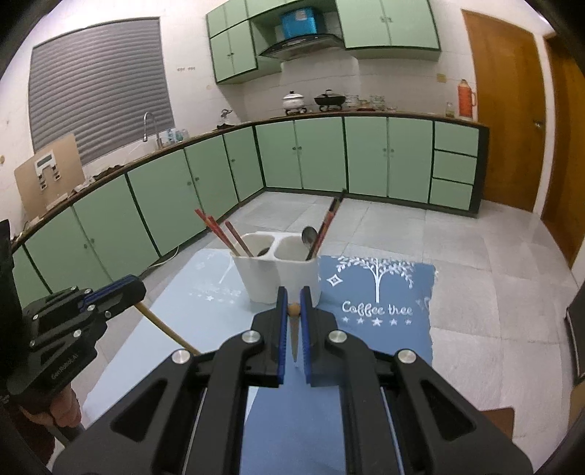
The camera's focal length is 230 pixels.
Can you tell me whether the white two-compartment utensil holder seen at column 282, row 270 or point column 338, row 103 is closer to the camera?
Pretty sure it's the white two-compartment utensil holder seen at column 282, row 270.
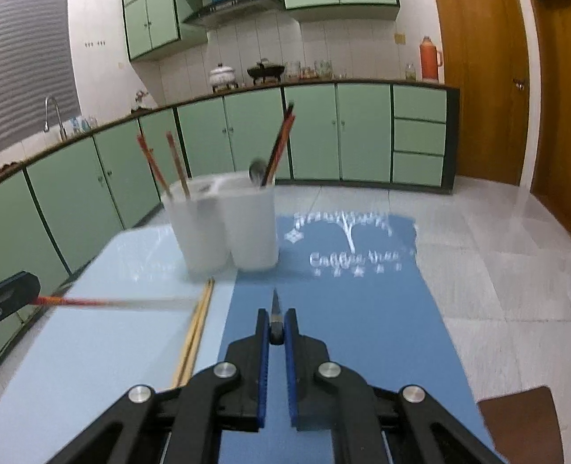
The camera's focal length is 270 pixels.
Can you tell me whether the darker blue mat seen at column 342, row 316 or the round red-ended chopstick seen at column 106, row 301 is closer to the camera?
Pretty sure it's the darker blue mat.
